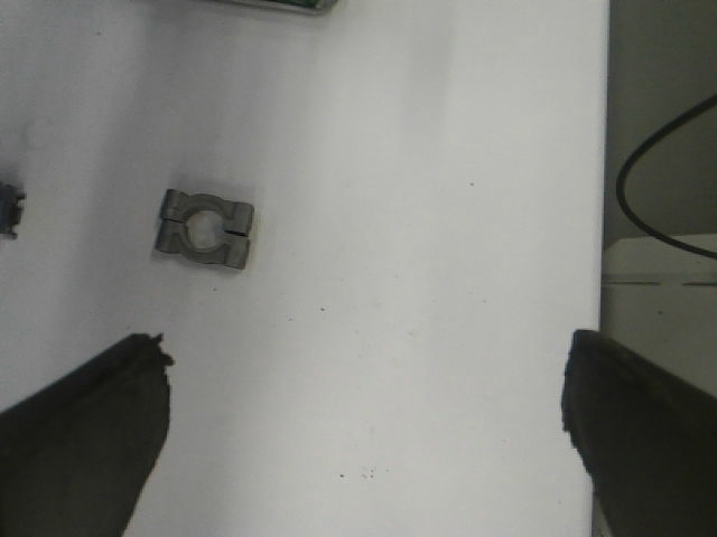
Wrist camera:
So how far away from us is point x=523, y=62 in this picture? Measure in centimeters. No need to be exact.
about 36 cm
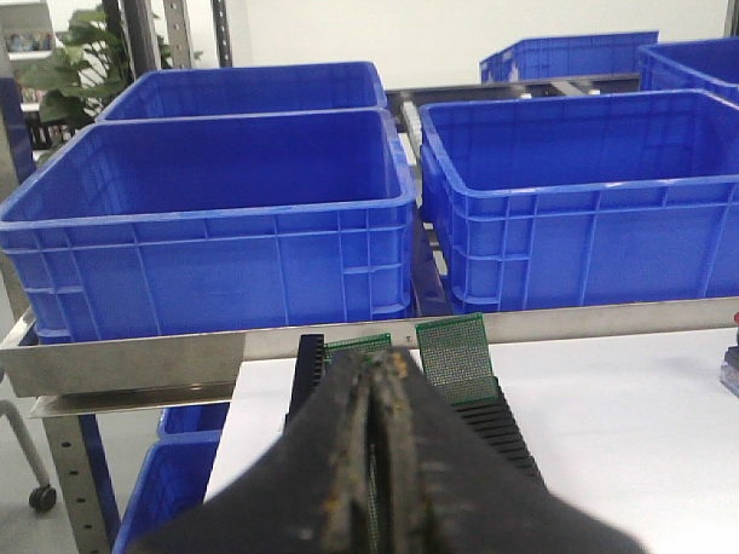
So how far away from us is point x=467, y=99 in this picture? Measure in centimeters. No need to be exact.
about 147 cm
